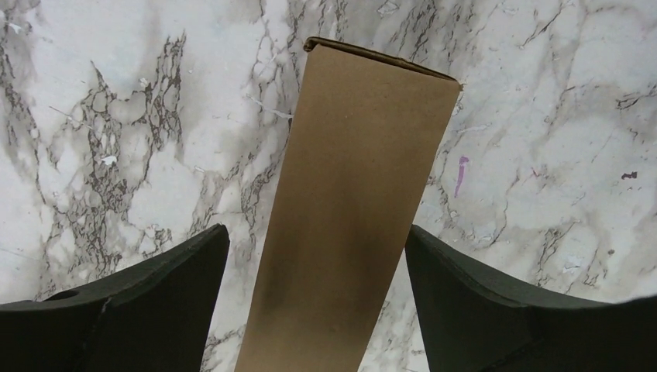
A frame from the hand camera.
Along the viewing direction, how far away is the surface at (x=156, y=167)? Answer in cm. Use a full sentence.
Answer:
The distance from the camera to the surface at (x=156, y=167) is 21.2 cm.
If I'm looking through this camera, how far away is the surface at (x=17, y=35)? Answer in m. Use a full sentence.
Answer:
Measured from the camera, the surface at (x=17, y=35) is 0.191 m away.
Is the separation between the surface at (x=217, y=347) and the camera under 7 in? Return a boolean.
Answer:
False
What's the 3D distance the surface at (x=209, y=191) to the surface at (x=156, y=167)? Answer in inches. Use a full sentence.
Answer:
Measured in 3D, the distance from the surface at (x=209, y=191) to the surface at (x=156, y=167) is 1.4 in.
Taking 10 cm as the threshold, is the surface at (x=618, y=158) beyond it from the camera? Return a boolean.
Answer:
True
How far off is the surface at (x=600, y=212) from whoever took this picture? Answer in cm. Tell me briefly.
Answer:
The surface at (x=600, y=212) sits 21.7 cm from the camera.
